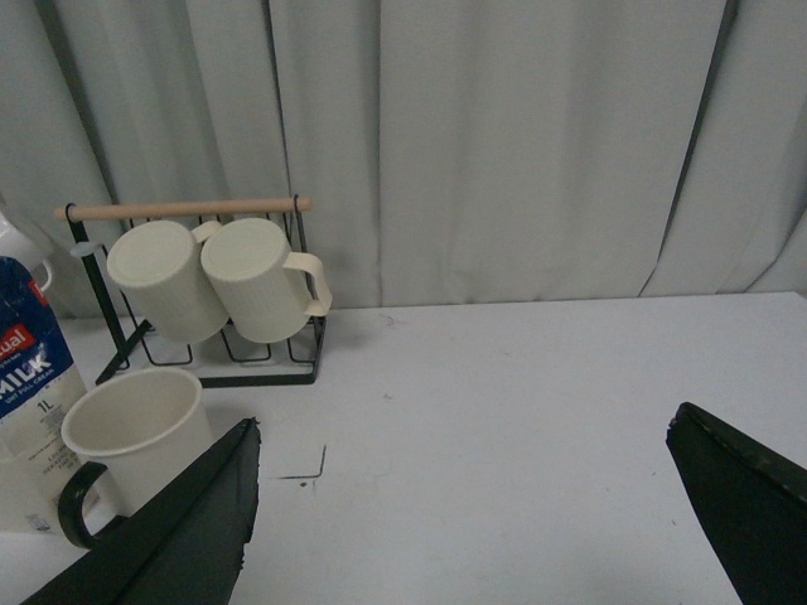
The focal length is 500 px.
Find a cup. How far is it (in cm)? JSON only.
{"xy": [254, 270], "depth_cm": 41.8}
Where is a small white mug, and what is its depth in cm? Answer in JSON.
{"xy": [141, 425], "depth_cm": 40.5}
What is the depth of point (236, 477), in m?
0.086
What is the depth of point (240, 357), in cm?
53.8
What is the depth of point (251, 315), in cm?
45.2
